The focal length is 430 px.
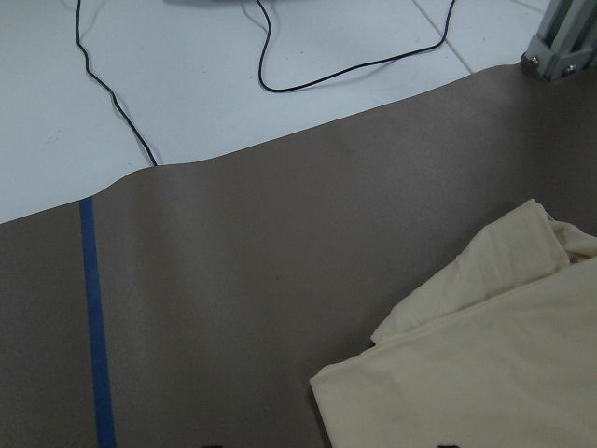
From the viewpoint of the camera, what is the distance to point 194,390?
251mm

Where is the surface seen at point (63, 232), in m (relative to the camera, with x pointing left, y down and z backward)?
(0.171, 0.005, -0.316)

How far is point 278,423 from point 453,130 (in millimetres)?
240

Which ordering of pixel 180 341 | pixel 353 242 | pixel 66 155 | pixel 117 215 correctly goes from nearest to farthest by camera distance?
pixel 180 341 < pixel 353 242 < pixel 117 215 < pixel 66 155

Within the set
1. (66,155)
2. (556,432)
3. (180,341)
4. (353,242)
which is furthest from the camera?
(66,155)

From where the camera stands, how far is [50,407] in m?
0.254

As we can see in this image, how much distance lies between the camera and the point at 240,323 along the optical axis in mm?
269

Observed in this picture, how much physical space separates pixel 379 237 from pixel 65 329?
0.212 meters

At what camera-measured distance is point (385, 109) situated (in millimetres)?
346

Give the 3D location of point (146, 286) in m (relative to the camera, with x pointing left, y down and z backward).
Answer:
(0.101, 0.039, -0.288)

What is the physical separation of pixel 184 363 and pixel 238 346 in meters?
0.034

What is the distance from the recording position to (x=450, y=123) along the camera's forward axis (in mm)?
333

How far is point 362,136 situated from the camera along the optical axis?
33.4 cm

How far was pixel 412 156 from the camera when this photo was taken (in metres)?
0.320

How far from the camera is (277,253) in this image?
291 millimetres

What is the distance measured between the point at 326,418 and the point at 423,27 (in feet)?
1.652

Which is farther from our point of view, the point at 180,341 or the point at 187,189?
the point at 187,189

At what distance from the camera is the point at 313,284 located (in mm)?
278

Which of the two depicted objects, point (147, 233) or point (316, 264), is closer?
point (316, 264)

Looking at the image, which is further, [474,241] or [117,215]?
[117,215]

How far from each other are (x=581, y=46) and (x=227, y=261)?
0.303 meters

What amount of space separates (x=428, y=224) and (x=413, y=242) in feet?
0.056

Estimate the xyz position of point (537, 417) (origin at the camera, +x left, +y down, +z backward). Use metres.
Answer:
(-0.125, 0.100, -0.226)
